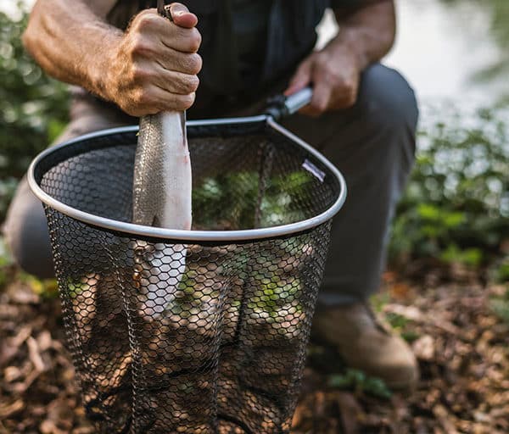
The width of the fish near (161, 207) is 6.5 cm.
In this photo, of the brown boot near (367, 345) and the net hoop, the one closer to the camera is the net hoop.
